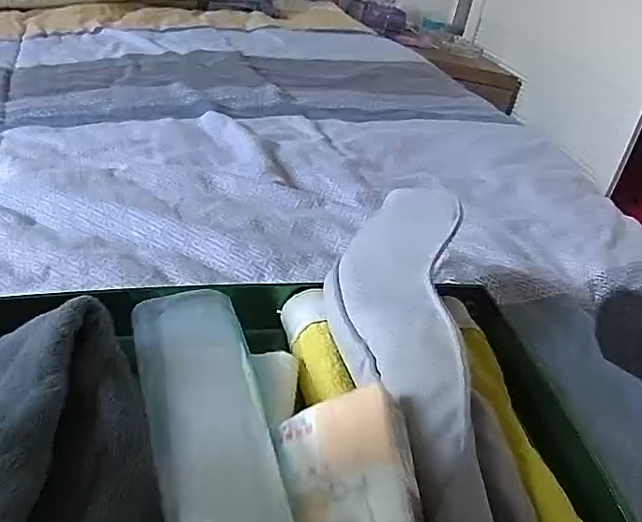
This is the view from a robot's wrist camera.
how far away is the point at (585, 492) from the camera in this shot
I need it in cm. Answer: ~23.2 cm.
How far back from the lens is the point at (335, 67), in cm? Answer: ~77.0 cm.
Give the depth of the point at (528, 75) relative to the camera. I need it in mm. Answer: ~1471 mm.
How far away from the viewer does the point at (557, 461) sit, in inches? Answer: ~9.9 in.
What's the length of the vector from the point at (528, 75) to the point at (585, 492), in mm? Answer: ~1459 mm.
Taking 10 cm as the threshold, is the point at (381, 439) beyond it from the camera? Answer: Yes.
